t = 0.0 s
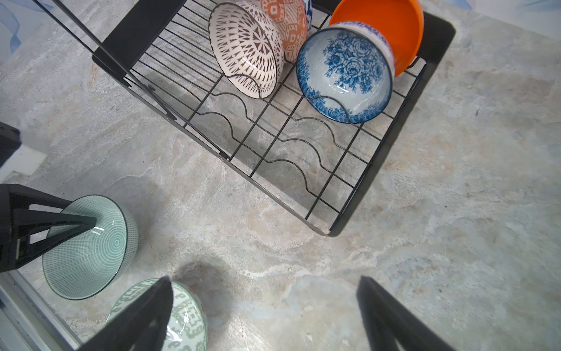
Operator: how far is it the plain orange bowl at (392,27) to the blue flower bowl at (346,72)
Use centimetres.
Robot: Approx. 6.4 cm
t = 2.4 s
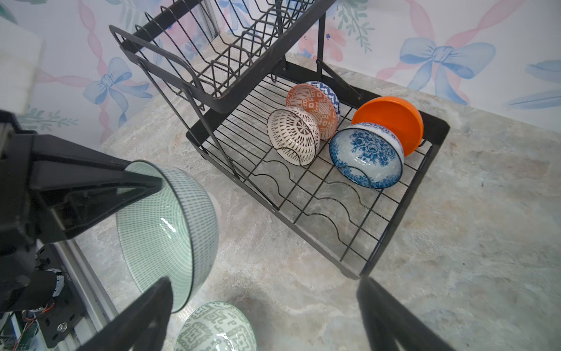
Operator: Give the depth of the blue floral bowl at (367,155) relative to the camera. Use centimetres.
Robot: Approx. 36.3 cm
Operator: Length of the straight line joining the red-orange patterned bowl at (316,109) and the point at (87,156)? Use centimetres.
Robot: Approx. 38.7 cm
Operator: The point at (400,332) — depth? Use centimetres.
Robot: Approx. 6.6 cm
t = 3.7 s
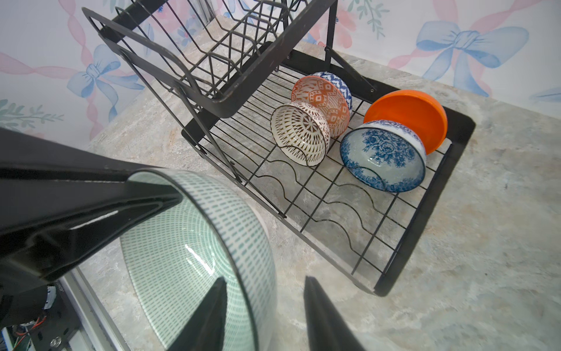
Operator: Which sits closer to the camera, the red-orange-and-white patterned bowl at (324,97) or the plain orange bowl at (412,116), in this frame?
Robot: The plain orange bowl
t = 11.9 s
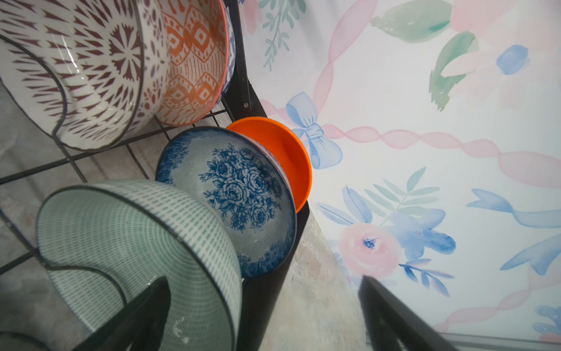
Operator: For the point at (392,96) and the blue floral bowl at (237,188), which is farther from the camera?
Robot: The point at (392,96)
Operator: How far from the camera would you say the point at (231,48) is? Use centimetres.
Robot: Approx. 14.9 cm
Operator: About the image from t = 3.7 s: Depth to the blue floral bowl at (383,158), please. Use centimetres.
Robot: Approx. 33.1 cm
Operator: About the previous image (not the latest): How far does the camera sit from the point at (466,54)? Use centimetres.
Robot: Approx. 35.3 cm
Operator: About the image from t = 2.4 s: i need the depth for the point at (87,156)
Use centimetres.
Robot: Approx. 15.0 cm
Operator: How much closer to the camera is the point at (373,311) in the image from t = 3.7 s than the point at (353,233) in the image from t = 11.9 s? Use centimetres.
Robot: 14.3 cm
